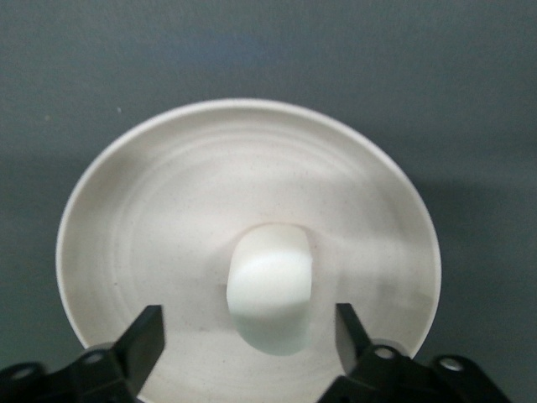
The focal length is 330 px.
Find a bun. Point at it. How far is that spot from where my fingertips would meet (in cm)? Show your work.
Where the fingertips would meet: at (250, 328), depth ≈ 16.4 cm
Bun: at (270, 290), depth ≈ 15.1 cm
Forward = object depth - fingertip depth = 15.1 - 16.4 = -1.3 cm
Right of the fingertips ≈ 1.0 cm
Down from the fingertips ≈ -2.3 cm
Distance = √(forward² + right² + down²) = √((-1.3)² + 1.0² + (-2.3)²) = 2.8 cm
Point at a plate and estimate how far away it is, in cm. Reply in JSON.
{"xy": [150, 218], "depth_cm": 17.9}
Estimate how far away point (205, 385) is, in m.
0.210
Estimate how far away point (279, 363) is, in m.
0.209
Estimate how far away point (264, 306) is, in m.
0.152
